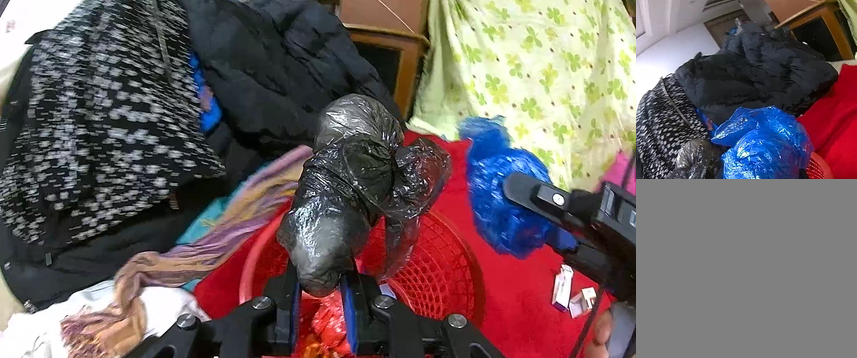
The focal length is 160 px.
Distance (the crumpled blue plastic bag seen at (763, 161), the surface at (796, 21)) (cm): 104.3
Distance (the surface at (700, 62), the surface at (674, 21)) (cm): 357.3
Distance (the surface at (809, 115), the surface at (769, 22)) (cm): 554.0
Distance (the surface at (845, 33), the surface at (703, 2)) (cm): 366.7
the surface at (769, 22) distance from lens (cm): 533.8
the crumpled blue plastic bag seen at (763, 161) z-depth (cm): 8.8
